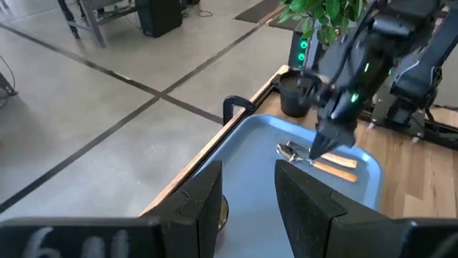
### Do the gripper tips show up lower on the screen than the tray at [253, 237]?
no

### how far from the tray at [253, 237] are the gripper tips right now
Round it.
0.38 m

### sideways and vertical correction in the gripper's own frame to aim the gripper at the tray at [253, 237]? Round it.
0.03 m to the right, then 0.28 m down

